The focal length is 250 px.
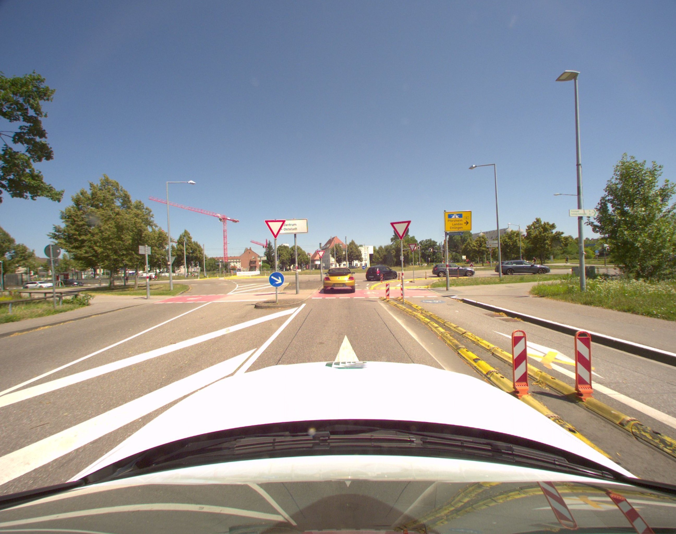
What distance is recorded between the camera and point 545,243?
51916 millimetres

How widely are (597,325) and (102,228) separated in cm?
3879

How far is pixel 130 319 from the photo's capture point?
9.21m

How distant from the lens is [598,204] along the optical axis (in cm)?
1282

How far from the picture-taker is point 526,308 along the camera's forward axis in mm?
7661

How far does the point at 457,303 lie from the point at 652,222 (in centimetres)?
1028

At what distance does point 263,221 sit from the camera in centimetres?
940

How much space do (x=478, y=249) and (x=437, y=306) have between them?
74.5 meters

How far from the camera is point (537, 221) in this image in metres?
55.8

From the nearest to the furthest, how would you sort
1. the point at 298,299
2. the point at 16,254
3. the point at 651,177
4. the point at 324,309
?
the point at 324,309 → the point at 298,299 → the point at 651,177 → the point at 16,254

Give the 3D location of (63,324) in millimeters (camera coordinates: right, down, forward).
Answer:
(-9845, 2059, 8913)

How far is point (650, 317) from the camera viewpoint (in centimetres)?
574

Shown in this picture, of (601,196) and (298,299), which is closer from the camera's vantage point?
(298,299)

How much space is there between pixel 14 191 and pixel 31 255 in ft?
172

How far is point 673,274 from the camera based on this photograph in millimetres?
11475

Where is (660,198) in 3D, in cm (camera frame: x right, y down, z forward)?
(1423, -297, 1133)

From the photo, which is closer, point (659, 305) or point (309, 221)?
point (659, 305)

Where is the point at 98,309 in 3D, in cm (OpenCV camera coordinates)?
(-1142, 202, 1186)

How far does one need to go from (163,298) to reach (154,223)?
12.5m

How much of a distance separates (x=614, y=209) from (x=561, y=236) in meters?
49.2

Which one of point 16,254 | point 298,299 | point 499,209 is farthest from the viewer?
point 16,254

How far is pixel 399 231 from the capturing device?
396 inches

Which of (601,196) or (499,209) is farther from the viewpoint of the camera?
(499,209)
